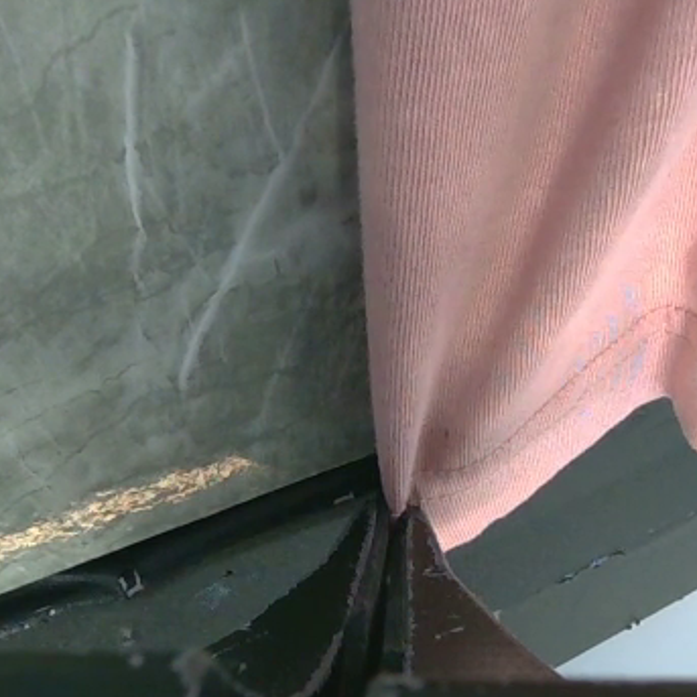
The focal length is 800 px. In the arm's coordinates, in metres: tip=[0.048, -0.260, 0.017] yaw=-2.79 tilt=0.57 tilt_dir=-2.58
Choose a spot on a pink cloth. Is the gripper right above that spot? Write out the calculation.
Pink cloth: pixel (663, 161)
Where the gripper would land: (368, 483)
Gap right in the image ≈ 0.047 m
Gap up in the image ≈ 0.062 m
Image right, in the arm's axes = (cos(yaw), sin(yaw)) = (cos(-2.79), sin(-2.79)) = (-0.939, -0.344)
Image up, in the arm's axes = (-sin(yaw), cos(yaw)) = (0.344, -0.939)
Move = gap right · image right + gap up · image up = 0.047 · (-0.939, -0.344) + 0.062 · (0.344, -0.939) = (-0.023, -0.074) m
New position = tip + move = (0.048, -0.260) + (-0.023, -0.074) = (0.025, -0.334) m
Length of the move = √((-0.023)² + (-0.074)²) = 0.077 m
Lined up (within 0.02 m)? 0.077 ≥ 0.02, so no
